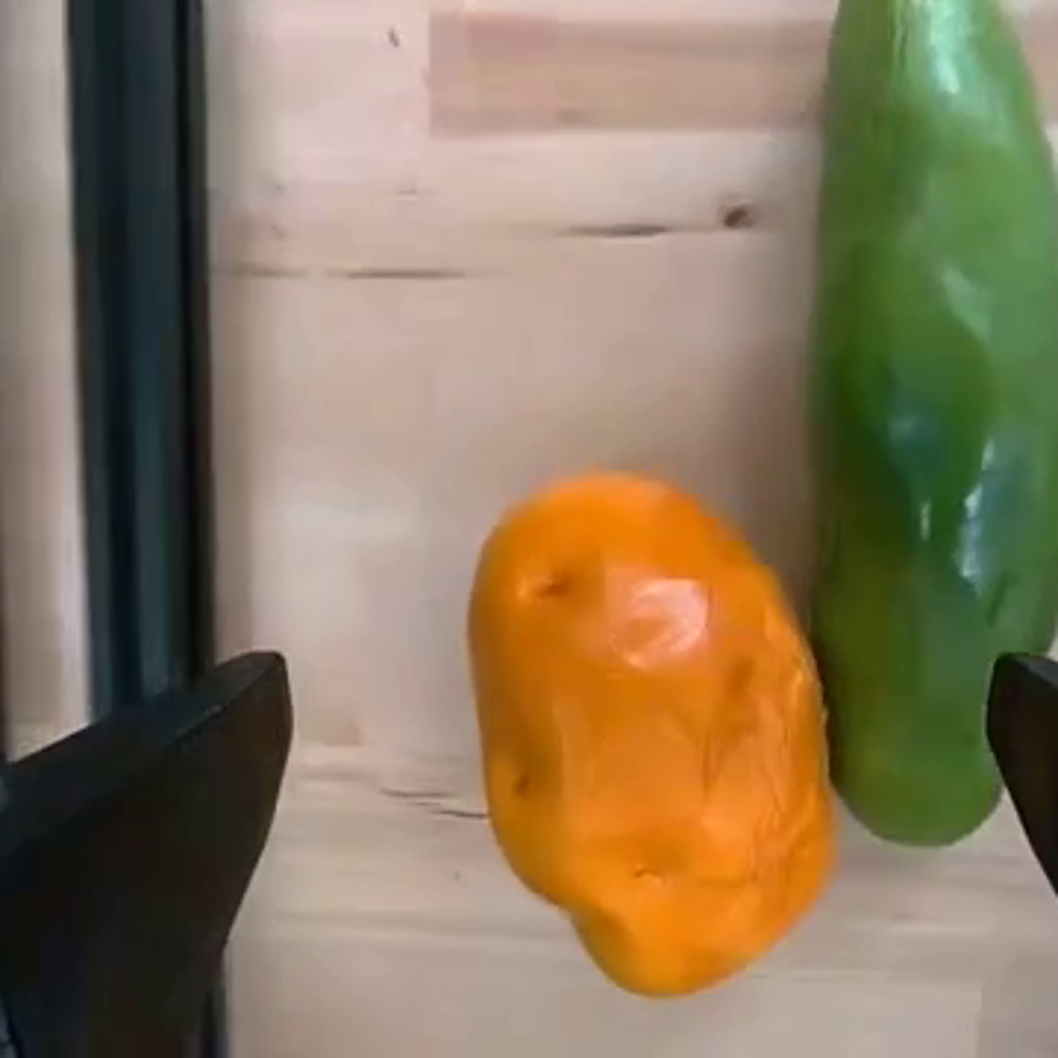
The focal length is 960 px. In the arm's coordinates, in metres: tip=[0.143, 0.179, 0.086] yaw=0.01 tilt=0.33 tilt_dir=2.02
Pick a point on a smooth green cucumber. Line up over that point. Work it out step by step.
Smooth green cucumber: pixel (944, 412)
Where the gripper would land: (668, 639)
Gap right in the image ≈ 0.044 m
Gap up in the image ≈ 0.037 m
Image right, in the arm's axes = (cos(yaw), sin(yaw)) = (cos(0.01), sin(0.01)) = (1.000, 0.010)
Image up, in the arm's axes = (-sin(yaw), cos(yaw)) = (-0.010, 1.000)
Move = gap right × image right + gap up × image up = 0.044 × (1.000, 0.010) + 0.037 × (-0.010, 1.000) = (0.044, 0.037) m
New position = tip + move = (0.143, 0.179) + (0.044, 0.037) = (0.187, 0.216) m
Length of the move = √(0.044² + 0.037²) = 0.057 m
Already lined up (within 0.02 m)? 0.057 ≥ 0.02, so no
